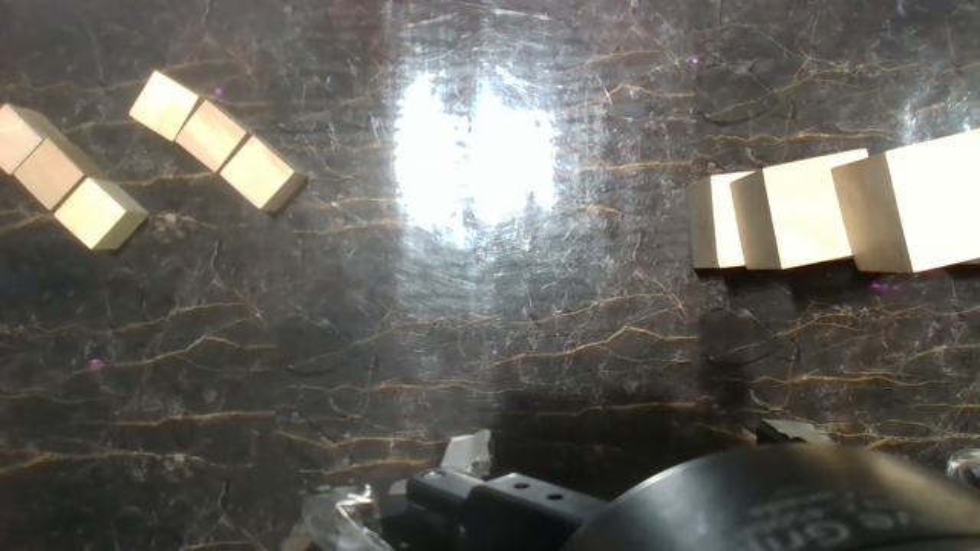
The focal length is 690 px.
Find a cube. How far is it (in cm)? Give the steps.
Position in the image: (787, 208)
Edges: (797, 161), (815, 262)
Apparent size = √((815 − 797)² + (262 − 161)²) = 103 px
Actual size ≈ 4.8 cm
Distance = focal length × actual size / apparent size = 690 × 4.8 / 103 = 32.2 cm
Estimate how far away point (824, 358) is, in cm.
42.4
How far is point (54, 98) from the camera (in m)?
0.423
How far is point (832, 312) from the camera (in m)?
0.423
